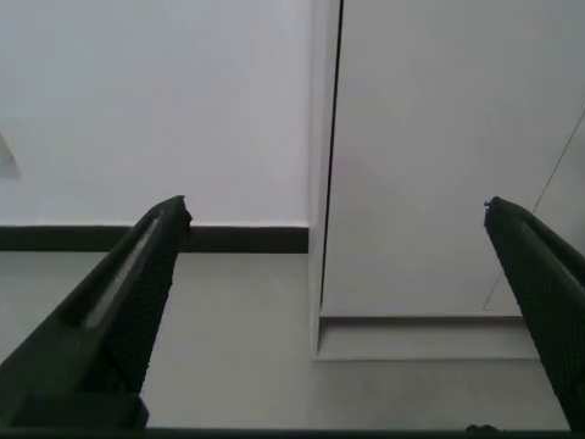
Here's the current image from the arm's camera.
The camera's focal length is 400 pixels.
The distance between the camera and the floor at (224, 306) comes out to 0.81 meters.
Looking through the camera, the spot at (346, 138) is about 0.43 meters away.
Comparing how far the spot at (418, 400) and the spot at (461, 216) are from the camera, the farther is the spot at (418, 400).
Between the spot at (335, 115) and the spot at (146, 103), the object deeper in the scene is the spot at (146, 103).
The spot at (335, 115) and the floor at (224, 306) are 0.52 meters apart.
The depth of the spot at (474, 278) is 0.59 meters.
